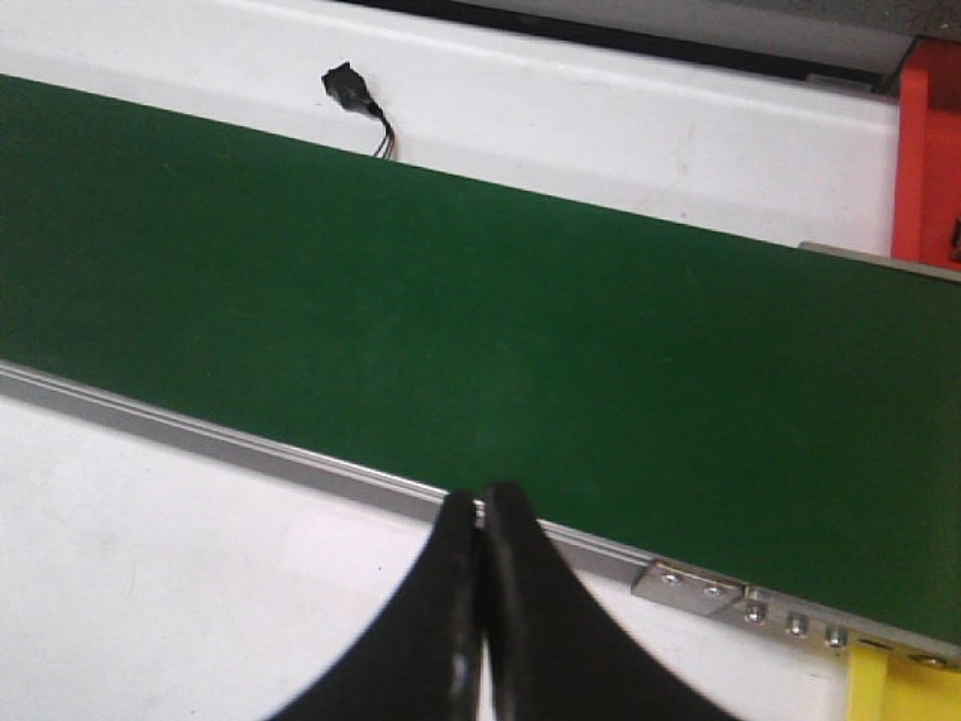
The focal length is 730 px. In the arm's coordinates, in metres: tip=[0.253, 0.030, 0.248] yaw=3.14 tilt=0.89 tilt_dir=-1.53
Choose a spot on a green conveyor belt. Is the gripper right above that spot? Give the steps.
Green conveyor belt: pixel (736, 406)
Going straight down, the gripper lands at: (520, 669)
Offset right in the picture ≈ 0.091 m
Offset up in the picture ≈ 0.090 m
Picture right, in the arm's axes = (cos(yaw), sin(yaw)) = (cos(3.14), sin(3.14)) = (-1.000, 0.002)
Picture up, in the arm's axes = (-sin(yaw), cos(yaw)) = (-0.002, -1.000)
Move = offset right · picture right + offset up · picture up = 0.091 · (-1.000, 0.002) + 0.090 · (-0.002, -1.000) = (-0.091, -0.090) m
Target = tip + move = (0.253, 0.030) + (-0.091, -0.090) = (0.162, -0.060) m
Distance to move = √((-0.091)² + (-0.090)²) = 0.128 m
Lined up (within 0.02 m)? 0.128 ≥ 0.02, so no
